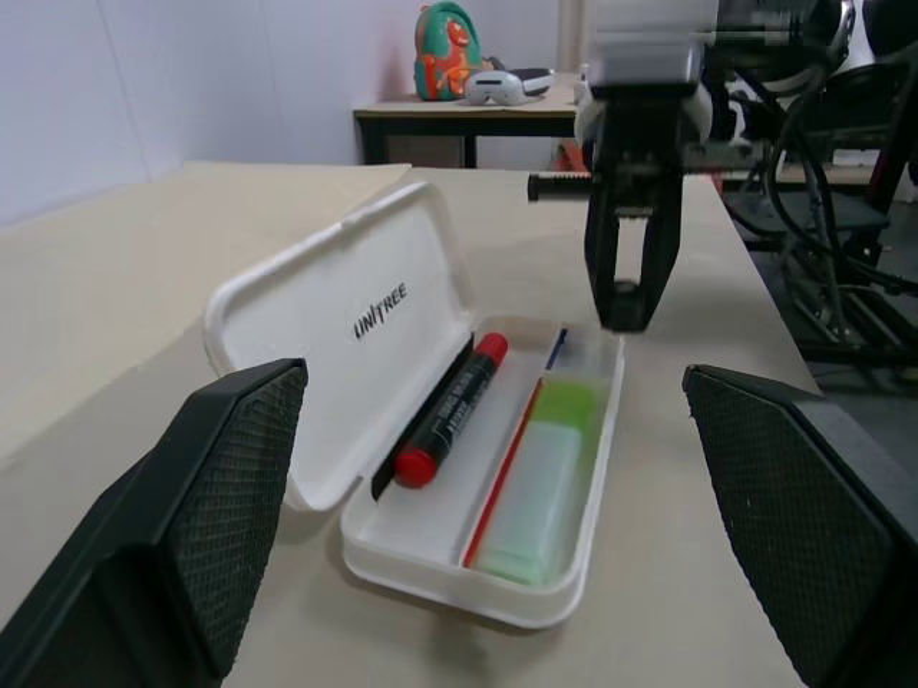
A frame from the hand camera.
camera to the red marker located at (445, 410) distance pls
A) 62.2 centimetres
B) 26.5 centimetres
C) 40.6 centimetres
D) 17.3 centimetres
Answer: B
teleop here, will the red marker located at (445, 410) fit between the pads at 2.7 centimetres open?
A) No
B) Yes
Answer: B
